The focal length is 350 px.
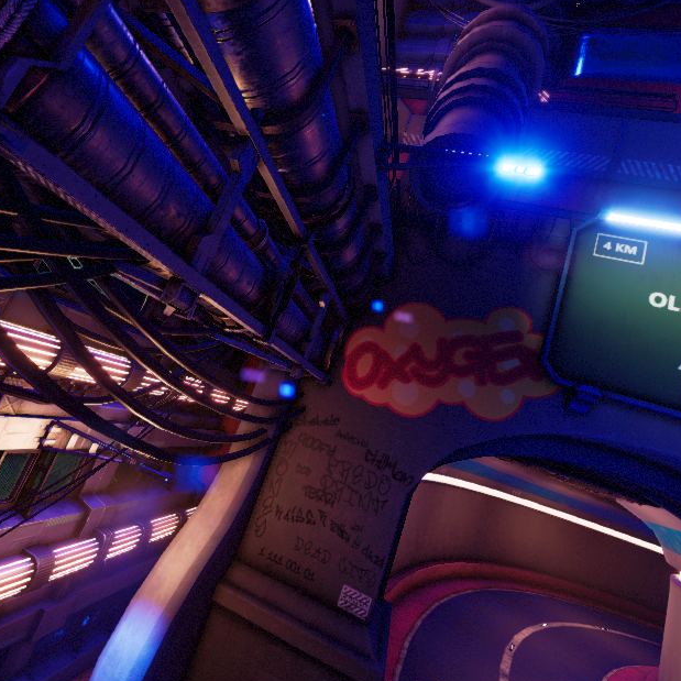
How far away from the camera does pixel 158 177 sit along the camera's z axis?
154 inches

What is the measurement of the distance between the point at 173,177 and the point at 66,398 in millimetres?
2905

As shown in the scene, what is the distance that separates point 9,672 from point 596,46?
45.1 m

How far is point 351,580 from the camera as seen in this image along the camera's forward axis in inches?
418

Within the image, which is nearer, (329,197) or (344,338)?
(329,197)

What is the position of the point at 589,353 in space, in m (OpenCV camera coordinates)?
(7.44, 0.40, 10.56)

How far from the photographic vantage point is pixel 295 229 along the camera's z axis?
22.6ft

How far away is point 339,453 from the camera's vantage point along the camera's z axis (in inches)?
461

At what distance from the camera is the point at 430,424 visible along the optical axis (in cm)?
1144

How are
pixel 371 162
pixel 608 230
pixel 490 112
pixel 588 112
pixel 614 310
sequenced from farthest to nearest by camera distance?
pixel 588 112 > pixel 608 230 > pixel 614 310 > pixel 490 112 > pixel 371 162

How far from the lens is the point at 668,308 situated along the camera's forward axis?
34.5ft

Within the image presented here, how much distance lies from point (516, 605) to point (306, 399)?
32573 mm

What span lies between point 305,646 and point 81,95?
12.6 metres

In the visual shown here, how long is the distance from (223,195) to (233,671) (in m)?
12.8

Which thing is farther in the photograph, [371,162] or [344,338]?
[344,338]

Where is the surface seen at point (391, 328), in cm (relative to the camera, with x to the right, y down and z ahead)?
(180, -42, 1257)

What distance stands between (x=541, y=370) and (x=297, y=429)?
826 cm

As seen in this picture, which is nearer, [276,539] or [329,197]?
[329,197]

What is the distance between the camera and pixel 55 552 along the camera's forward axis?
818 centimetres

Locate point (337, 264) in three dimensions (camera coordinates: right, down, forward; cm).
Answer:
(-9, -198, 922)

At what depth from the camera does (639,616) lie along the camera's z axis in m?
40.8

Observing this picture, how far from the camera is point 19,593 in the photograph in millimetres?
7508

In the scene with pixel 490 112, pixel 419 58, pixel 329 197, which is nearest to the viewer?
pixel 329 197
